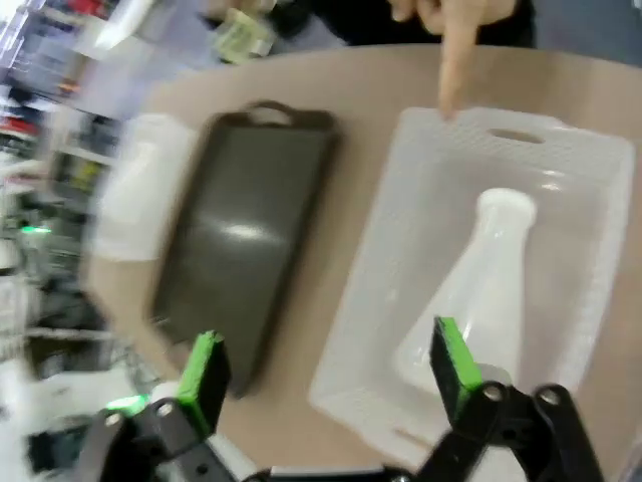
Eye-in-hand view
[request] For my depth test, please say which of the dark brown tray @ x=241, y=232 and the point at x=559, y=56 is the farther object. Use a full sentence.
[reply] Of the two, the dark brown tray @ x=241, y=232 and the point at x=559, y=56, the farther is the dark brown tray @ x=241, y=232.
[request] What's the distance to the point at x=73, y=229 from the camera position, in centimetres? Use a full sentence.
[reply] From the lens, the point at x=73, y=229 is about 222.4 centimetres away.
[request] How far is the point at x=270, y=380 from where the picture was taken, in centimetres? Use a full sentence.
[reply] Measured from the camera, the point at x=270, y=380 is 45.4 centimetres away.
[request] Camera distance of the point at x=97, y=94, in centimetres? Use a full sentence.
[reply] Looking through the camera, the point at x=97, y=94 is about 422.7 centimetres away.
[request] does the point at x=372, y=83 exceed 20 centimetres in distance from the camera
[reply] yes
